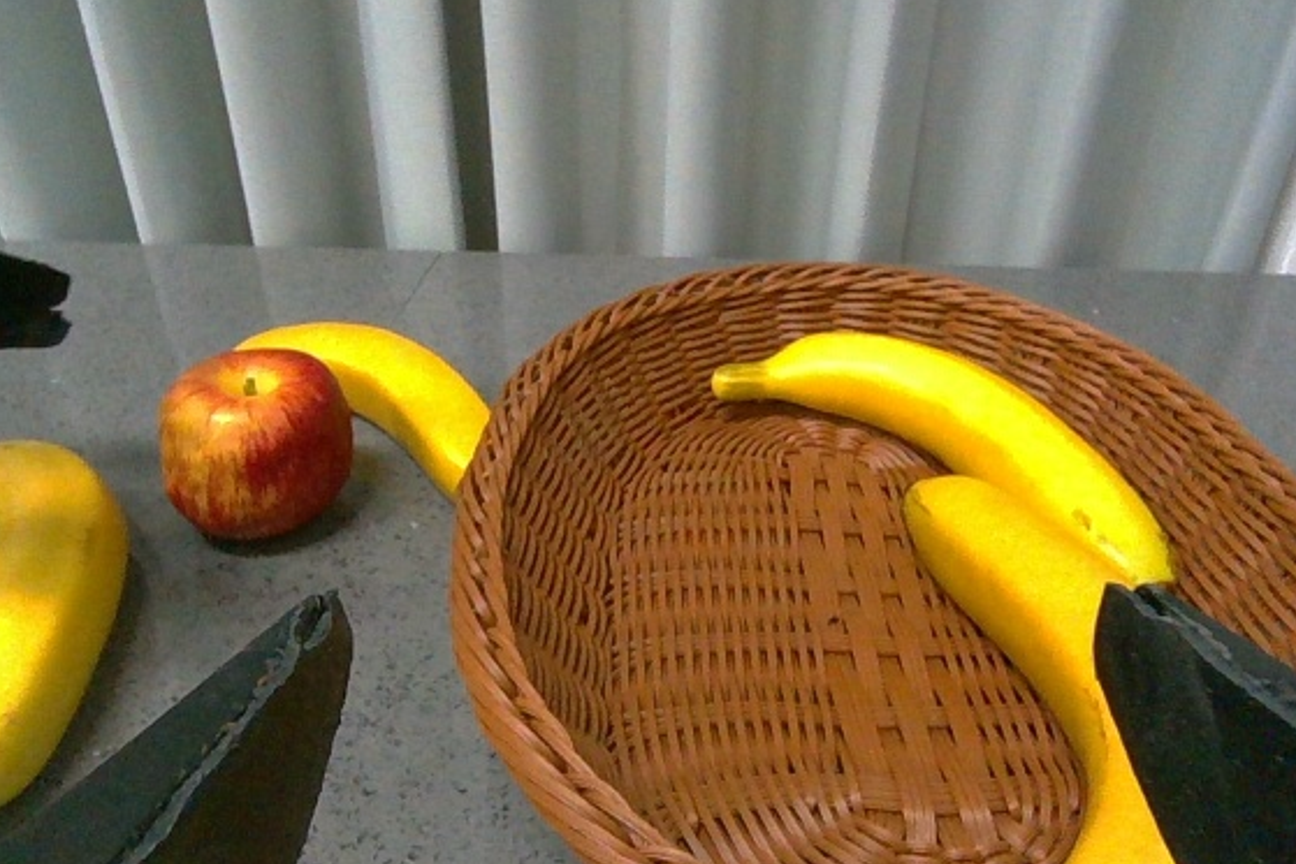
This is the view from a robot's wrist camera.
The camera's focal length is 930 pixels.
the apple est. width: 3 inches
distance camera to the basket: 11 inches
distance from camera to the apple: 13 inches
